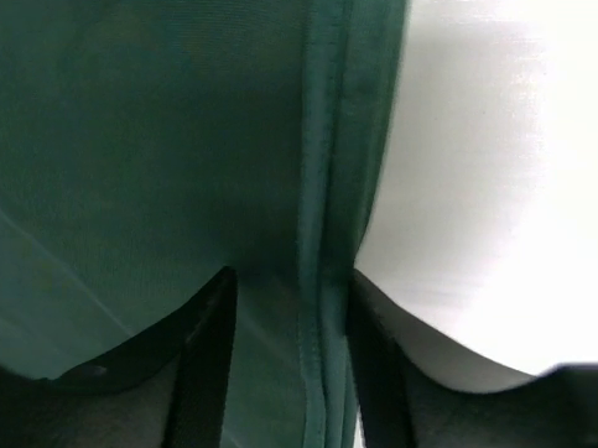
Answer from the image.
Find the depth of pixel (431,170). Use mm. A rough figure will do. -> About 122 millimetres
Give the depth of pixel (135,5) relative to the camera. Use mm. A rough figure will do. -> About 114 millimetres
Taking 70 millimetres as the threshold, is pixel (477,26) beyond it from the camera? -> Yes
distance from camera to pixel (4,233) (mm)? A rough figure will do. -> About 174 millimetres
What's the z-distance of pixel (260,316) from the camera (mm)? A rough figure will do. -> About 154 millimetres
